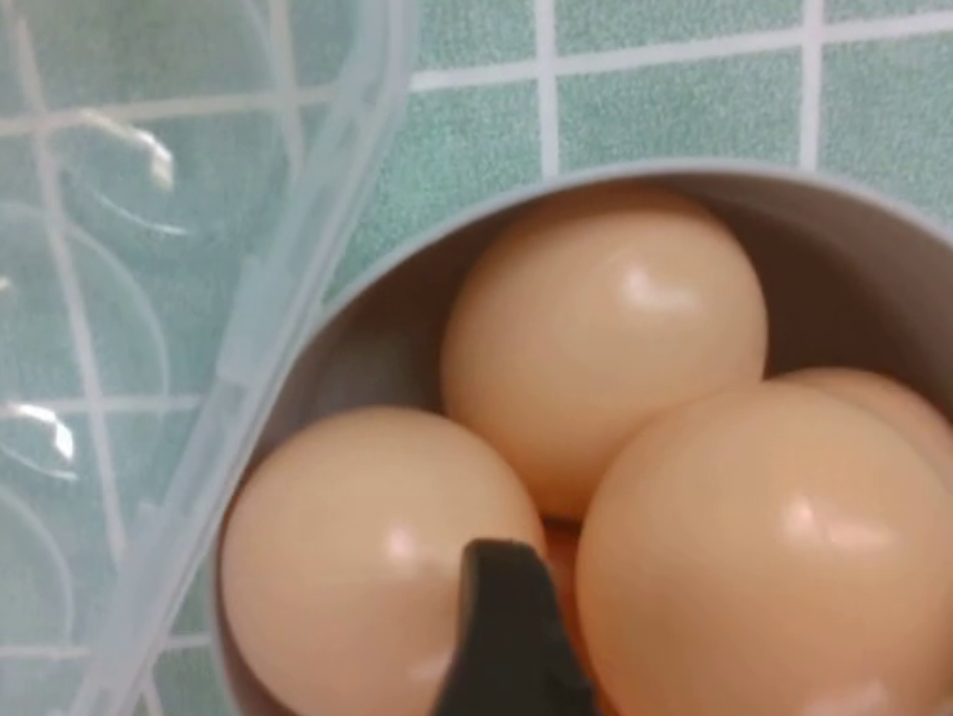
* **estimated width of the topmost egg:** 1.7 inches
* **real distance the topmost egg at x=614, y=308 to the bowl at x=853, y=268:** 1.7 inches
* **the bowl at x=853, y=268 camera distance:** 6.5 inches
